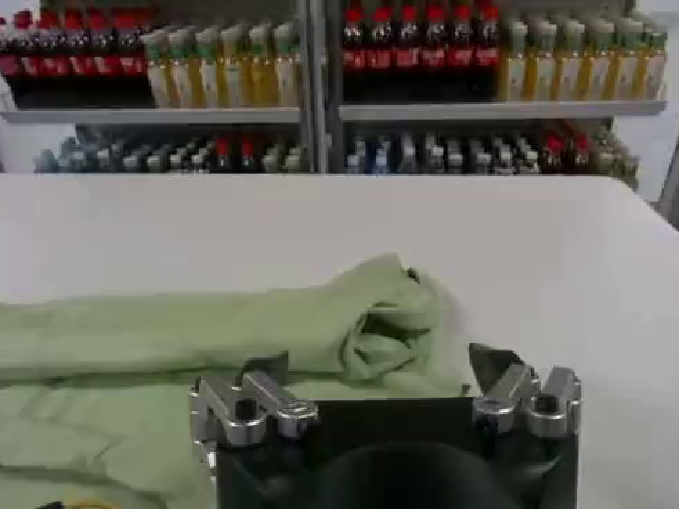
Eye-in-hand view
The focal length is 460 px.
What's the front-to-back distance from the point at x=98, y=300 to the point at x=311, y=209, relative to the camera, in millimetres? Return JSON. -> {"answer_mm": 151}
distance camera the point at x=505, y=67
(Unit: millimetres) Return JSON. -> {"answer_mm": 1202}
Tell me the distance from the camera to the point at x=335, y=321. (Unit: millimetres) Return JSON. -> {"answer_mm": 319}
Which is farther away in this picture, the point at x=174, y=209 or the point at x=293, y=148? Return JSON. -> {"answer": "point at x=293, y=148"}
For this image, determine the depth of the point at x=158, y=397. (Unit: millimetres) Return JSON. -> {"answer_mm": 301}
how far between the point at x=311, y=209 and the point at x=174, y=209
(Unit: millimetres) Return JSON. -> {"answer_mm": 165}
